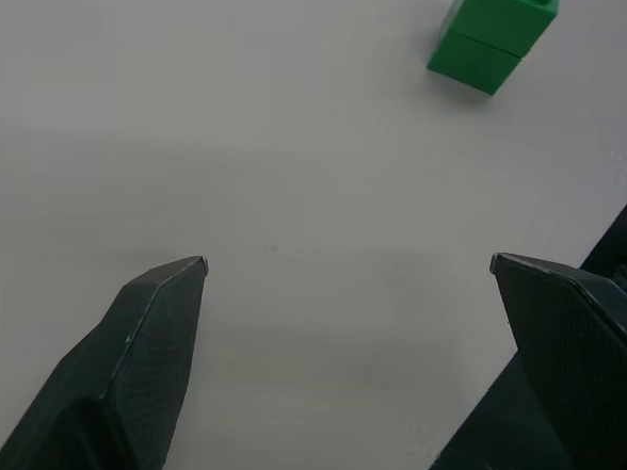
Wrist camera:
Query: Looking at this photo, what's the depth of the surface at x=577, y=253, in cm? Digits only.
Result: 13.4
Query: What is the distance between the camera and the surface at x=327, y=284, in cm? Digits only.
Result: 11.3
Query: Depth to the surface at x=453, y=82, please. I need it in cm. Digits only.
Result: 16.3
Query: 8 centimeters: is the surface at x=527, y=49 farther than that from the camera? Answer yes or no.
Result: Yes
